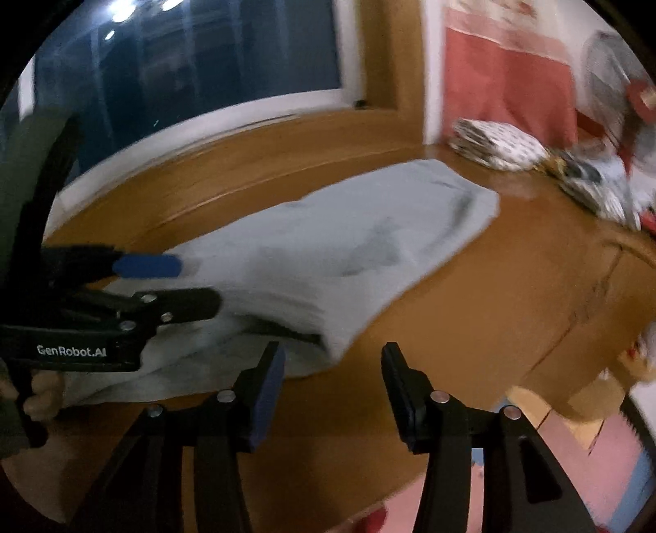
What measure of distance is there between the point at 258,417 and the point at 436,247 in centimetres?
23.2

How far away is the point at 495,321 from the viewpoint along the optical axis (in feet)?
0.606

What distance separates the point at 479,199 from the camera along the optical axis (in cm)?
28.1

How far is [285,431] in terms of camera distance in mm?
144

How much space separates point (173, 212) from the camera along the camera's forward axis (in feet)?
1.197

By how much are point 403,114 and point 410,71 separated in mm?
104

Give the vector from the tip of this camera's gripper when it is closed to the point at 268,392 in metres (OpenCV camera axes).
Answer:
(-0.025, 0.005, -0.043)

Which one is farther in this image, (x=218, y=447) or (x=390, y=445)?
(x=390, y=445)

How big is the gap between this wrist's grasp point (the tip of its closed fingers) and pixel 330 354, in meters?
0.050

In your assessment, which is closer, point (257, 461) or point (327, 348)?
point (257, 461)

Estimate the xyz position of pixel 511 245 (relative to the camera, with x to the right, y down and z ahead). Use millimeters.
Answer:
(221, -43, 250)

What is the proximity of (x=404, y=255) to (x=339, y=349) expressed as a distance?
0.113 metres

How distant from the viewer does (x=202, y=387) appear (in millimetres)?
166

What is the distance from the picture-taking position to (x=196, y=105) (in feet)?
1.107

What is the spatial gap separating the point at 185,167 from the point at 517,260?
1.632 ft

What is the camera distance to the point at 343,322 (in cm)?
18.8

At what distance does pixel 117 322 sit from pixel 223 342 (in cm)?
10.0

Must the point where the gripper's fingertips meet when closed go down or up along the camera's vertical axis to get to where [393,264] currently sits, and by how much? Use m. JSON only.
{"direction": "up", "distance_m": 0.051}

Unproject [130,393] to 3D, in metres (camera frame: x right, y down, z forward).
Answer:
(-0.180, 0.101, 0.155)

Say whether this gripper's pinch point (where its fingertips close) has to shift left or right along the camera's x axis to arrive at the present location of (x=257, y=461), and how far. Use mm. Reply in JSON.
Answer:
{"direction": "left", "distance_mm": 49}

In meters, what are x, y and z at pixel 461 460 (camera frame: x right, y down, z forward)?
(0.034, 0.047, 0.047)

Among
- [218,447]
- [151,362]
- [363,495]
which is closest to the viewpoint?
[218,447]

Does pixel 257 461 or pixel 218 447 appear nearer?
pixel 218 447

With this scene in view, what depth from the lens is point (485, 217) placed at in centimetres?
26.7

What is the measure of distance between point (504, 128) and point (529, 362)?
53.0cm

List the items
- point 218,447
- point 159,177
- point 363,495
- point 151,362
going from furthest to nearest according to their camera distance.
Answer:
point 159,177
point 151,362
point 363,495
point 218,447

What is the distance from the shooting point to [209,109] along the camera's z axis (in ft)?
1.172
